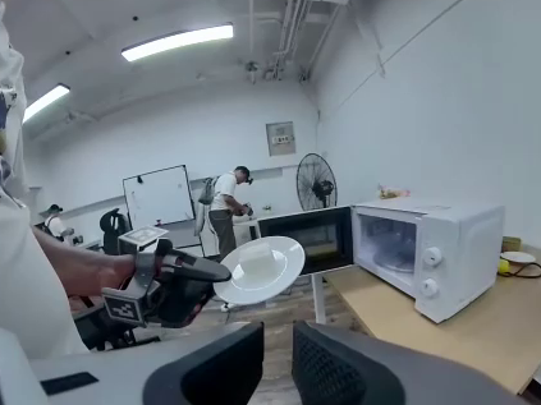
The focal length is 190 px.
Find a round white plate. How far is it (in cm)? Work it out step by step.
Pixel: (265, 266)
Endpoints: (215, 289), (303, 250)
Size in the image = √((303 - 215)² + (289 - 250)²) = 96 px
True size ≈ 15.3 cm
Depth = focal length · true size / size in the image = 190 · 15.3 / 96 = 30.3 cm
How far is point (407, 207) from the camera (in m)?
0.460
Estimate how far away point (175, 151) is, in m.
2.853
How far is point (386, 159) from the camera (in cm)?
155.8
